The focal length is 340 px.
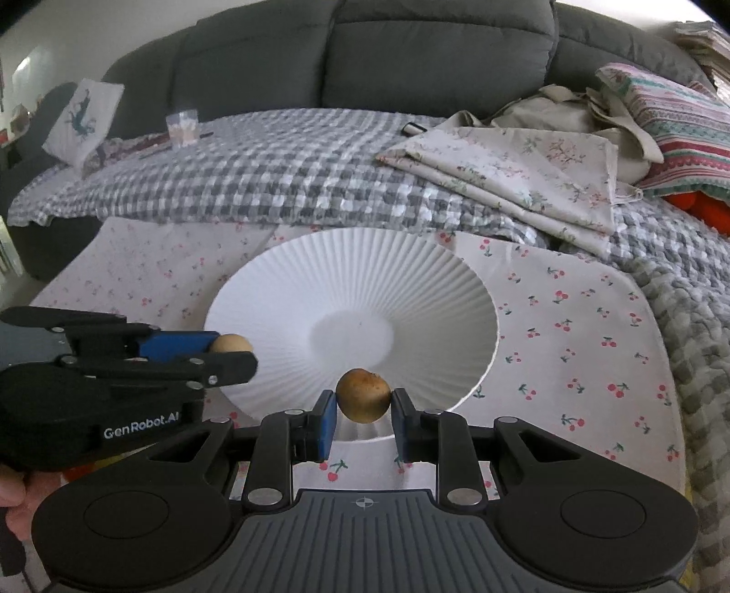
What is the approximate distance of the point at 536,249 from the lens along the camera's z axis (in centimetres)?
31.6

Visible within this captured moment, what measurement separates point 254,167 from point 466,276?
0.34 meters

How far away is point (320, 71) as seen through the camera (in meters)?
0.76

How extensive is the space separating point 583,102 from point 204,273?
0.72m

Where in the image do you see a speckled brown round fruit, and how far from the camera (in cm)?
(364, 395), 13.2 cm

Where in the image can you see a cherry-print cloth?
[570, 310]

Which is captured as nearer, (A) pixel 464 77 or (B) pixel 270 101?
(A) pixel 464 77

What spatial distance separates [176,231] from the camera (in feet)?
1.42

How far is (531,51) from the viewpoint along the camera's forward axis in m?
0.55

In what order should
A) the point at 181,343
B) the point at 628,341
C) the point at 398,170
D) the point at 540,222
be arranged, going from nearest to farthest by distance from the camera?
1. the point at 181,343
2. the point at 628,341
3. the point at 540,222
4. the point at 398,170

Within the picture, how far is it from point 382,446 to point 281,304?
145 millimetres

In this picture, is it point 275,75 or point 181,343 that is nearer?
point 181,343

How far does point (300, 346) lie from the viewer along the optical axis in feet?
0.86

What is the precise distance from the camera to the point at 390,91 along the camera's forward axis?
70.4cm

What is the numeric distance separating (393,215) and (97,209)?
59.0 centimetres

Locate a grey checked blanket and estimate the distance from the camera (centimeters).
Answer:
(297, 169), 42.0 centimeters

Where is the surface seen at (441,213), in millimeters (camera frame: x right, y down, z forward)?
(84, -113, 360)

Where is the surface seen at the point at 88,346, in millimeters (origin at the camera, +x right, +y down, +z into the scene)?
(-141, 16, 130)

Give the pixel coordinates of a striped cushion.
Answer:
[675, 119]

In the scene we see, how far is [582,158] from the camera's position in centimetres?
37.4

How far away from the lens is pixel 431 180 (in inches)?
15.08
